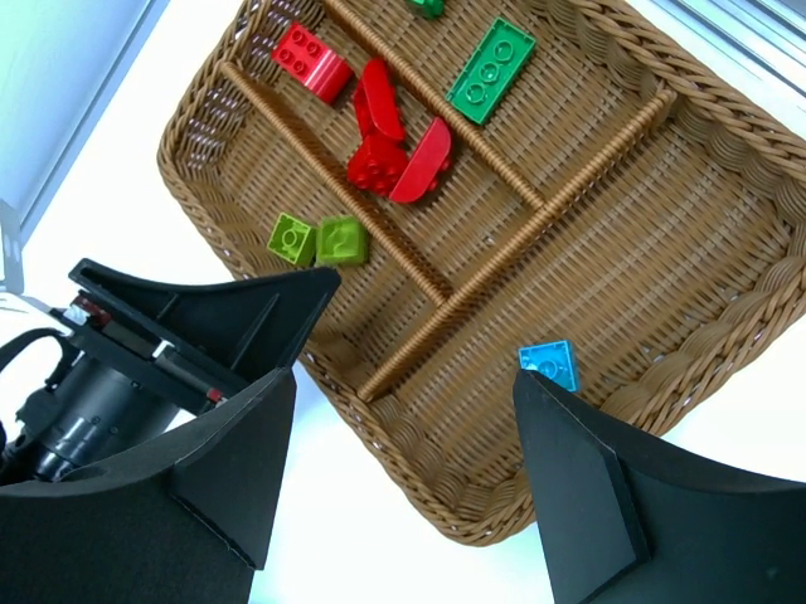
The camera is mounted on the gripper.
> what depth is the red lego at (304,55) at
14 in.
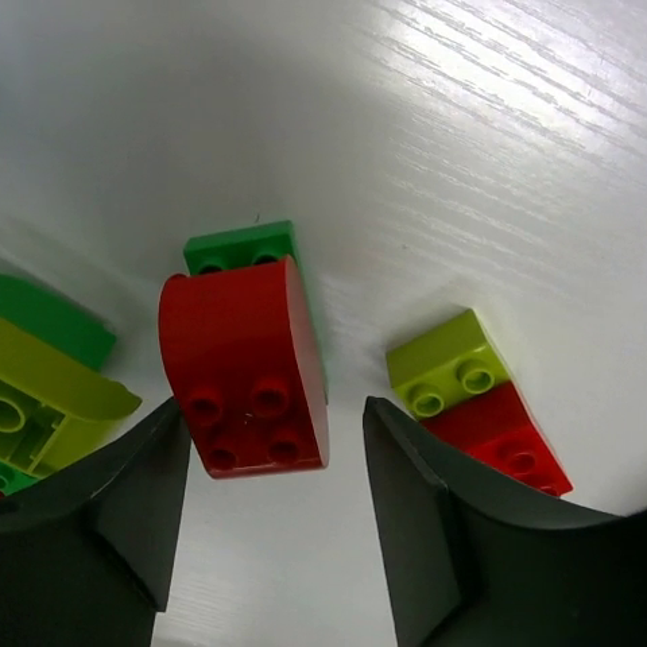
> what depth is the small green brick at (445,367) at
6 in.
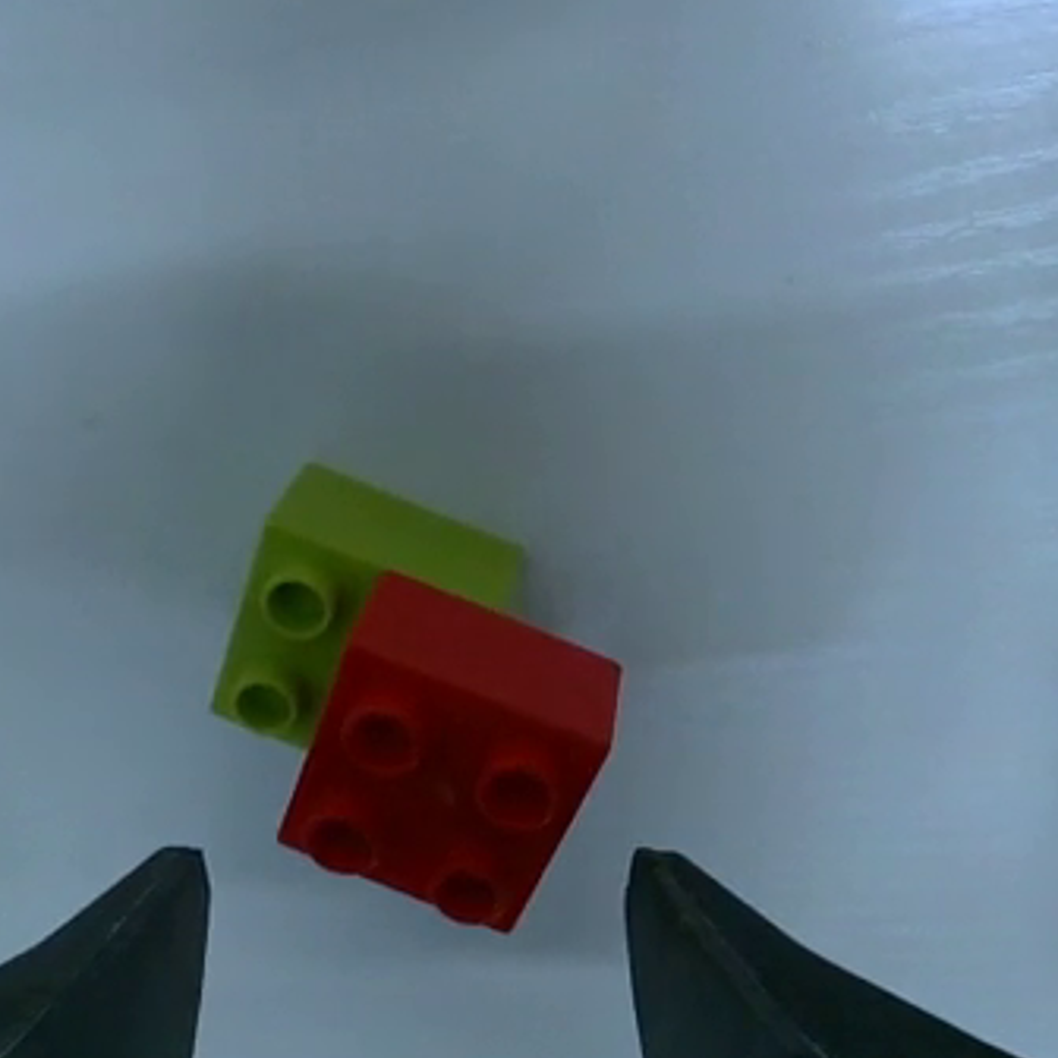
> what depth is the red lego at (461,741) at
5 in.
